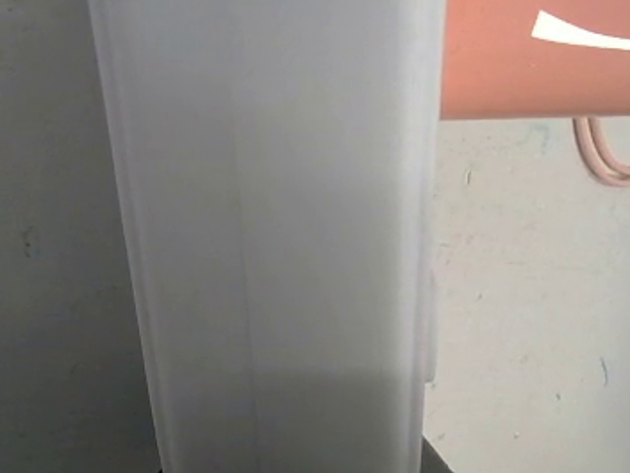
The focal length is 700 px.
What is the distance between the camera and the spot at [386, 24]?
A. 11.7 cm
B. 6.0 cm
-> B
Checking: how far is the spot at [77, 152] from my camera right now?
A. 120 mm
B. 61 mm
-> A
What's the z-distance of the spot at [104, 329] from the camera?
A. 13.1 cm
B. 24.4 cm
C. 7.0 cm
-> A
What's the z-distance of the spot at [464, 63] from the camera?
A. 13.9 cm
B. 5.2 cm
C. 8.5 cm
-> C
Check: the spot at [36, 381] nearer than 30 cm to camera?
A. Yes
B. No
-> A
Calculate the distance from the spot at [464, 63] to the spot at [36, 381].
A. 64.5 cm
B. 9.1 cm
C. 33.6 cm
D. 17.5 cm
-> B
